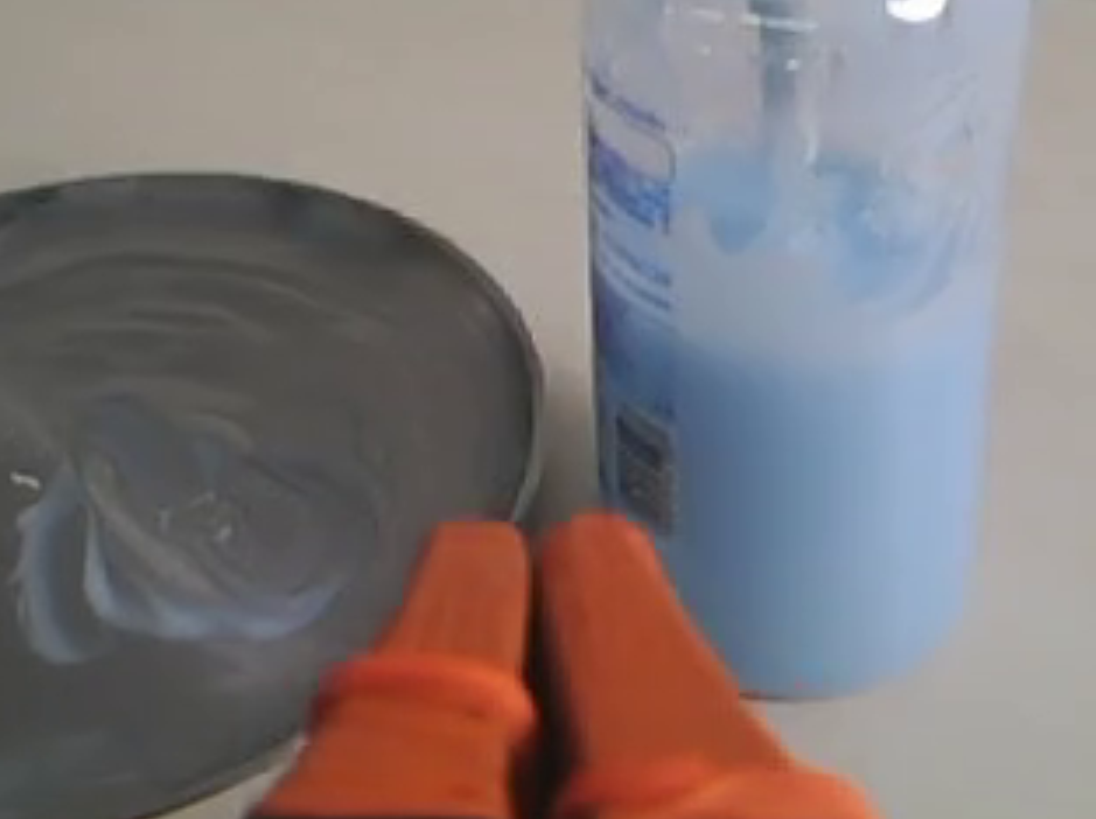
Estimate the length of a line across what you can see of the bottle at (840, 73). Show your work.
True size ≈ 8.3 cm
Endpoints: (586, 83), (1023, 67)
Size in pixels = √((1023 - 586)² + (83 - 67)²) = 437 px
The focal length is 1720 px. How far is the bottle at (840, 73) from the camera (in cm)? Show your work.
Distance from the camera = focal length · true size / size in pixels = 1720 · 8.3 / 437 = 32.7 cm
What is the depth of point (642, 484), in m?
0.379
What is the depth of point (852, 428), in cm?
34.9
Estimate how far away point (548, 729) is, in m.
0.100
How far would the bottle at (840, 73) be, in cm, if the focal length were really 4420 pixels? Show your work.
Distance from the camera = focal length · true size / size in pixels = 4420 · 8.3 / 437 = 83.9 cm
